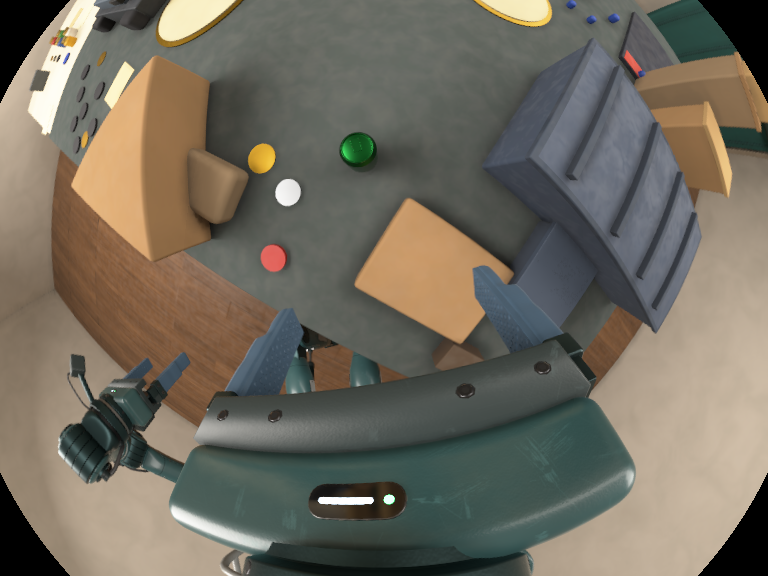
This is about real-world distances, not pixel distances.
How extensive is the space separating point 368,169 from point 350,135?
0.342ft

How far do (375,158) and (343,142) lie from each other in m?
0.069

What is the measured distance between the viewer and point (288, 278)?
586mm

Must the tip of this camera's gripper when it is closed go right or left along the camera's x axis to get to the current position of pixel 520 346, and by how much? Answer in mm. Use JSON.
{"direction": "right", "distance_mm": 54}

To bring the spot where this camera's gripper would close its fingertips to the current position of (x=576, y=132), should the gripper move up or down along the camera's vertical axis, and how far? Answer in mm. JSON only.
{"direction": "up", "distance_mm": 256}

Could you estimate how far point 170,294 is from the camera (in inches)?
55.03

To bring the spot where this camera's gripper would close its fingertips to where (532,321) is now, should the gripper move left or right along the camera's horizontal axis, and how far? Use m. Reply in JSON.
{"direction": "right", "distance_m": 0.058}

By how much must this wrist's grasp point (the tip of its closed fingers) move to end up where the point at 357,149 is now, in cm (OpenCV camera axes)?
(-4.2, -23.4, 22.3)

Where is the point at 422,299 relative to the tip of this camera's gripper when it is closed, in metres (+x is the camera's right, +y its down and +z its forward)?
(0.085, 0.016, 0.403)

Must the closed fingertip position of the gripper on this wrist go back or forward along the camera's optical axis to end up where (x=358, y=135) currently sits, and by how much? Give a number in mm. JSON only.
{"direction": "forward", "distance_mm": 215}

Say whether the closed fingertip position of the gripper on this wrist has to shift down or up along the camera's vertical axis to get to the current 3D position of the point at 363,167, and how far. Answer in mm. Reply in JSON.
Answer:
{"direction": "up", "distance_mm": 217}

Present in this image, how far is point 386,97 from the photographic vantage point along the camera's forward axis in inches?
17.49

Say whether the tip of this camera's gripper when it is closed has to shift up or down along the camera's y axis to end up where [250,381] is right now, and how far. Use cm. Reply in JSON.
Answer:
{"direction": "down", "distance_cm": 3.2}

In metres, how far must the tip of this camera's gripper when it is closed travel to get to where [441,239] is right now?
0.390

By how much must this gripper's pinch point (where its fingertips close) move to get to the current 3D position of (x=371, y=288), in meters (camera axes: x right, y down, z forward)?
(-0.026, -0.008, 0.392)

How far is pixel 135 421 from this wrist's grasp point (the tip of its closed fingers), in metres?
0.350

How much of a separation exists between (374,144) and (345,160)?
55 mm

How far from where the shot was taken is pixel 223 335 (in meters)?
1.509

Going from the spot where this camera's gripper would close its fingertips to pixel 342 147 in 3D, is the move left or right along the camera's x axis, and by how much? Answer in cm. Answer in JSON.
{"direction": "left", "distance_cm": 6.7}

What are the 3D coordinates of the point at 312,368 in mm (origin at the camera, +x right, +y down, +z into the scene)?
(-310, 349, 1046)
